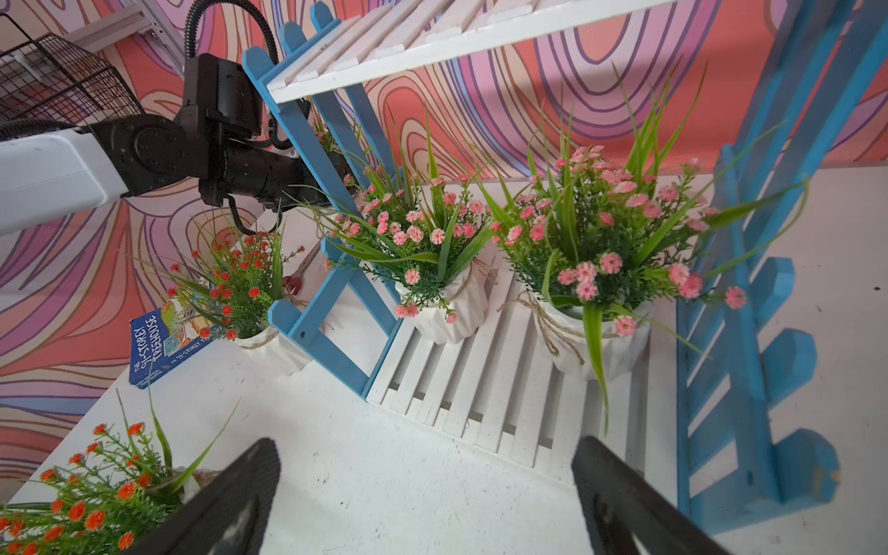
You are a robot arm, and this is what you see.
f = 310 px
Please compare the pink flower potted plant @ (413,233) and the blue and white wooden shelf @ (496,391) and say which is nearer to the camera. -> pink flower potted plant
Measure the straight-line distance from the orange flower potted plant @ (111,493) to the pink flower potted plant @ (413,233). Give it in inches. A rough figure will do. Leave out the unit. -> 11
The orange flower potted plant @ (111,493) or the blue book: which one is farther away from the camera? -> blue book
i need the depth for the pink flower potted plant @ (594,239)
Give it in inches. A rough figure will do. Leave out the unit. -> 8
